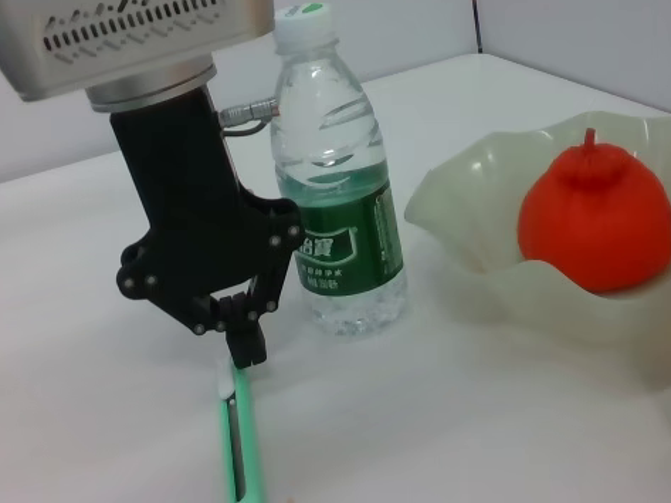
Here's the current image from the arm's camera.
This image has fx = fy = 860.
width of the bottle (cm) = 5.7
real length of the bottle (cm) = 18.0
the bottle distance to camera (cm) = 43.3
